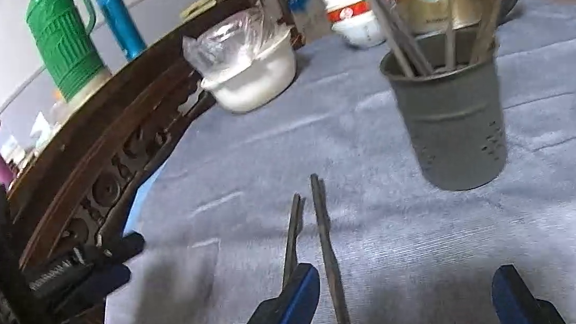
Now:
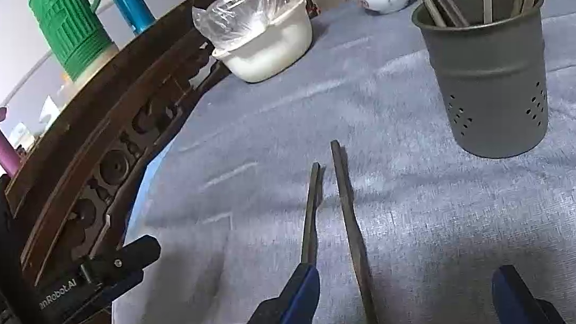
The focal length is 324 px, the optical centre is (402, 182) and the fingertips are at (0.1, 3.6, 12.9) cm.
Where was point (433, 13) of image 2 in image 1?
[400, 61]
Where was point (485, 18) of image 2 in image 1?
[447, 63]
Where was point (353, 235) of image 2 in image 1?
[329, 260]
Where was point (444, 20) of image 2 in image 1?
[411, 66]
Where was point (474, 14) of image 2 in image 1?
[438, 59]
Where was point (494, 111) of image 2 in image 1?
[454, 149]
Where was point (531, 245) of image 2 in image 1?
[486, 267]
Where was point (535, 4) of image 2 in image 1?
[489, 51]
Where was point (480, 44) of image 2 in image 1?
[439, 91]
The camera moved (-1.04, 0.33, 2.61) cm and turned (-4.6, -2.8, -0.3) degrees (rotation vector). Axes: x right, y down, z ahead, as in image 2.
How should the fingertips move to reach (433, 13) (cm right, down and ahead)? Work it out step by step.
Same point in image 1: (400, 61)
Lens distortion: too large to triangulate
Estimated depth ≈ 18.7 cm
Right of the camera ≈ 2.0 cm
Down from the camera ≈ -10.8 cm
From the fingertips = (right, down, depth) − fingertips = (2.0, -10.8, 18.7) − (0.1, 3.6, 12.9) = (1.9, -14.4, 5.8) cm
If I closed now, would that point be between the fingertips? no
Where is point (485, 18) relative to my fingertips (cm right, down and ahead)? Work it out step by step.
Same point in image 1: (447, 63)
Lens distortion: too large to triangulate
Estimated depth ≈ 19.0 cm
Right of the camera ≈ 5.5 cm
Down from the camera ≈ -10.9 cm
From the fingertips = (right, down, depth) − fingertips = (5.5, -10.9, 19.0) − (0.1, 3.6, 12.9) = (5.4, -14.5, 6.1) cm
If I closed now, would that point be between the fingertips? no
